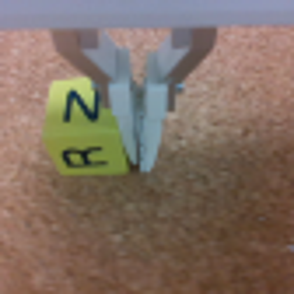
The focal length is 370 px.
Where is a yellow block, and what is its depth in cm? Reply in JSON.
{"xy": [82, 138], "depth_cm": 15.7}
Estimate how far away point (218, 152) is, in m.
0.187
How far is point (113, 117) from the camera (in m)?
0.164
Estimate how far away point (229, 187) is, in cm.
17.5
